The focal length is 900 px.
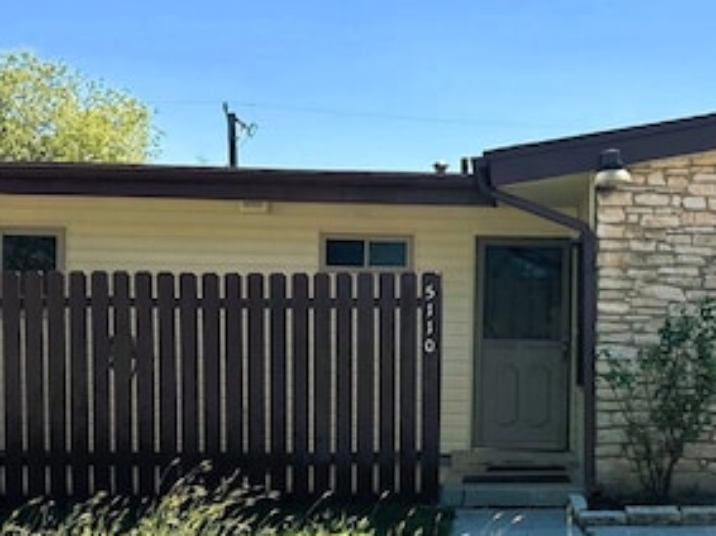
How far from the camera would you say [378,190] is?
26.3 ft

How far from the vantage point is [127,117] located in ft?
113

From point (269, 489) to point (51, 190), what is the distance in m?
3.31

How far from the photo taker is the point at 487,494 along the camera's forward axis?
7296 mm

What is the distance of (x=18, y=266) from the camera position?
953 cm

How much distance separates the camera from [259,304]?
7.16 meters

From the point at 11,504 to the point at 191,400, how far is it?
1456 millimetres

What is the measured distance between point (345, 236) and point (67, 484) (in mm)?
3427

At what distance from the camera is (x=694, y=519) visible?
601cm

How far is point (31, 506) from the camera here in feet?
22.8

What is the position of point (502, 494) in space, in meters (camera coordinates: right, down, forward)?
(1.18, 1.87, 7.26)

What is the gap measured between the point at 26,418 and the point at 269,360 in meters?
1.81

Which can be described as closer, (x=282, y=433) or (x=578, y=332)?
(x=282, y=433)

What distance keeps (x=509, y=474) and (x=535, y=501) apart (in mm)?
1443

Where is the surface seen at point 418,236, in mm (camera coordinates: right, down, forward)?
(618, -305, 8984)

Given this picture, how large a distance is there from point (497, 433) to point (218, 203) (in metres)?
3.50

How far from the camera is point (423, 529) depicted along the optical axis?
19.5ft

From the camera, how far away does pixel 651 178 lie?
7013 mm

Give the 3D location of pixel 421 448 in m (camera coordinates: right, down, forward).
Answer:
(0.49, 1.40, 6.91)
